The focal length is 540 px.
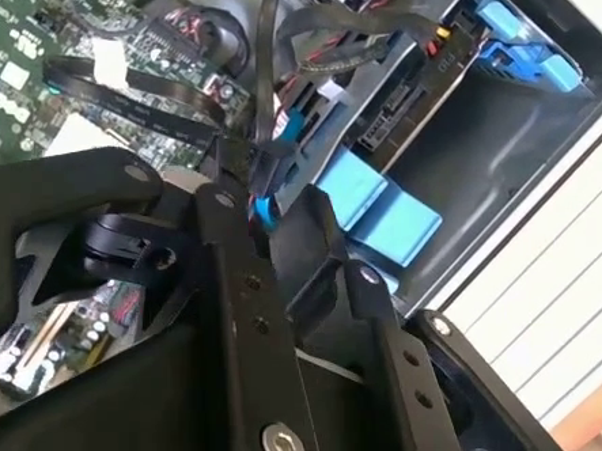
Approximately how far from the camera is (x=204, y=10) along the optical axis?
0.30m

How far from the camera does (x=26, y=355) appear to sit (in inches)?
14.02

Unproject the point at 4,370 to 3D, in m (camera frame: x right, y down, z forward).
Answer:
(-0.208, 0.102, 0.359)

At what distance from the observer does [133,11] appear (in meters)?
0.30

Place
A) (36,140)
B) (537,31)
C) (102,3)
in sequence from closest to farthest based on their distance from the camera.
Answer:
1. (537,31)
2. (102,3)
3. (36,140)

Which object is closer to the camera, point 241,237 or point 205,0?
point 241,237

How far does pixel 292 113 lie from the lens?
26.5 centimetres

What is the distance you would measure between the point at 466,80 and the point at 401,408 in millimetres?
269

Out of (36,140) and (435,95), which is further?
(36,140)

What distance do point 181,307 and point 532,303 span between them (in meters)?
0.40

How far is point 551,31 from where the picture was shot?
203mm

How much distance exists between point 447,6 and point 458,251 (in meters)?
0.10

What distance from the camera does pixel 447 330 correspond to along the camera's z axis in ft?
0.39

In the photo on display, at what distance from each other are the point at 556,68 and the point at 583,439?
0.56m

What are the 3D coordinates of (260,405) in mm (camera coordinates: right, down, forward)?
(-5, 23, 69)

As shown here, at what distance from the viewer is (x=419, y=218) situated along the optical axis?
221 millimetres

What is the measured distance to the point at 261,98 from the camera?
9.10 inches

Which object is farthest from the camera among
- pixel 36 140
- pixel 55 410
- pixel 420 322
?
pixel 36 140

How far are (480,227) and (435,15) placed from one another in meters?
0.09

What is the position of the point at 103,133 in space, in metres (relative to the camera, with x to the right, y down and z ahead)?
(-0.120, -0.056, 0.315)

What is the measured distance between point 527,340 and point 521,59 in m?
0.30

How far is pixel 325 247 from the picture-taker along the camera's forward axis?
128mm

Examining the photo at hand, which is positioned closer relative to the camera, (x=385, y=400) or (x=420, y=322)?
(x=385, y=400)
